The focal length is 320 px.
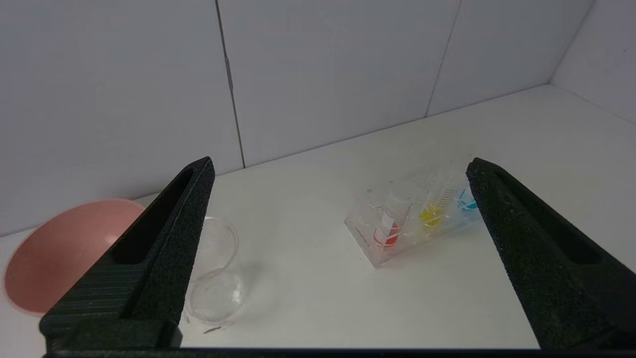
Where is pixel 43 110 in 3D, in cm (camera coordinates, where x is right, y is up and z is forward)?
(-31.6, 7.8, 37.0)

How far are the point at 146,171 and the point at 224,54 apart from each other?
21.5 cm

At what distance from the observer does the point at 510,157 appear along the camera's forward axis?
602 millimetres

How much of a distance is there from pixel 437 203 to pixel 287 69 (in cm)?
28.6

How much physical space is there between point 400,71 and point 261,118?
26.5 centimetres

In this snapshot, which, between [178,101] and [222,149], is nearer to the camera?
[178,101]

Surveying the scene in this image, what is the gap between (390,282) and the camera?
0.419 meters

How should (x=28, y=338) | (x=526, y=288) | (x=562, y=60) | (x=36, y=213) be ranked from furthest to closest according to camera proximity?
1. (x=562, y=60)
2. (x=36, y=213)
3. (x=28, y=338)
4. (x=526, y=288)

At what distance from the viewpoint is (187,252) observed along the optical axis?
0.094 metres

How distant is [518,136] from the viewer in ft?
2.125

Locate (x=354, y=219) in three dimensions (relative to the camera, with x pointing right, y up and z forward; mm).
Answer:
(57, -60, 458)

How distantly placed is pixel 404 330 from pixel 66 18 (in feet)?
1.642

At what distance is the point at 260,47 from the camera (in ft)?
1.432

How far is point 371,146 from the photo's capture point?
24.24 inches

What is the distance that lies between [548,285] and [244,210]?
45.6 cm

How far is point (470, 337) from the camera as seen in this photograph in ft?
1.215

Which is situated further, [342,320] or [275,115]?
[275,115]

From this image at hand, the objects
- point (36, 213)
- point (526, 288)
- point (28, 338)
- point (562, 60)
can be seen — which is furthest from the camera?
point (562, 60)

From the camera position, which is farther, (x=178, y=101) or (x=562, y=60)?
(x=562, y=60)

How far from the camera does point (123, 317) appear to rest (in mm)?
62

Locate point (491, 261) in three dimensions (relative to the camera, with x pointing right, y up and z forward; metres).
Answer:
(0.246, -0.118, 0.442)

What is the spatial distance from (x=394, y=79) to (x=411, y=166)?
0.161m

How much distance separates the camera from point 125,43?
0.364 meters
